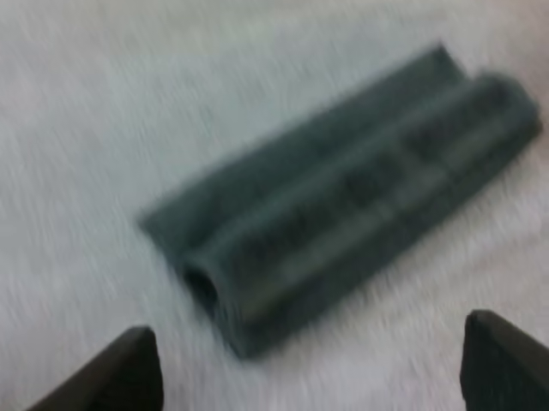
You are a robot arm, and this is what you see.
Planning a pinch grasp: is the folded towel narrower than the 300 mm finger gap?
Yes

what is distance of the folded towel to the camera
(Unit: millimetres)
361

